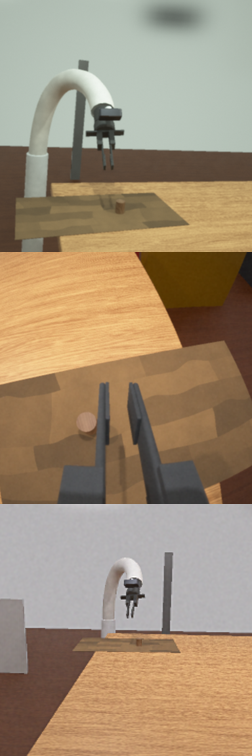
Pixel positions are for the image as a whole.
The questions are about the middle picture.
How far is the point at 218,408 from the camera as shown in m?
0.255

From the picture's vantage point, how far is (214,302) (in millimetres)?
1539

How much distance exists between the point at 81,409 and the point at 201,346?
231mm

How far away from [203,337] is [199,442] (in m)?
1.378

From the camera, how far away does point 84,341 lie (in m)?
0.305

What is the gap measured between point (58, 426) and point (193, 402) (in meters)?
0.204

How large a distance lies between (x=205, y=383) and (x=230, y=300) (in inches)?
76.93

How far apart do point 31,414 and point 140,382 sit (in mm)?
177

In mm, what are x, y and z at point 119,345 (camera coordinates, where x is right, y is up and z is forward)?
(-11, 56, 302)

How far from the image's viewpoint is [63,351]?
296 mm

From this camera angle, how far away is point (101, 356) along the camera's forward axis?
0.957ft

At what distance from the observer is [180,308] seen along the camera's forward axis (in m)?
1.551

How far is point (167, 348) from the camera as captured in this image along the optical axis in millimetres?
300

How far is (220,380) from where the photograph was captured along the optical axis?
0.275 m

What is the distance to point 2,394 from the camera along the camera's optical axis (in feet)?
0.847

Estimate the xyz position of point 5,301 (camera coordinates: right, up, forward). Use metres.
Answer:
(-0.308, 0.199, 0.363)

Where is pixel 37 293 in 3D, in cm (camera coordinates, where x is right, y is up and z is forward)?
(-21.3, 20.6, 36.8)
